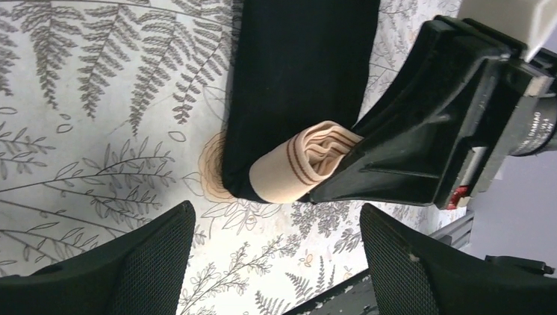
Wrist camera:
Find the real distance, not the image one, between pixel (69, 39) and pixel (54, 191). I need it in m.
0.056 meters.
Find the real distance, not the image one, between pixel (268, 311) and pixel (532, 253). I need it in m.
0.680 meters.
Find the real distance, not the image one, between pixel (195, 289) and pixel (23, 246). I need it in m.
0.085 meters.
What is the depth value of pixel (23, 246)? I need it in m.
0.114 meters.
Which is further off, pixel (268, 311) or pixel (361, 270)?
Pixel (361, 270).
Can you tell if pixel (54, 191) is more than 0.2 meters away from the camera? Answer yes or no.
No.
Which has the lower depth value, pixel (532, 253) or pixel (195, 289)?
Pixel (195, 289).
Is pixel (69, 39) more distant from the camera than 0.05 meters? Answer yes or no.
Yes.
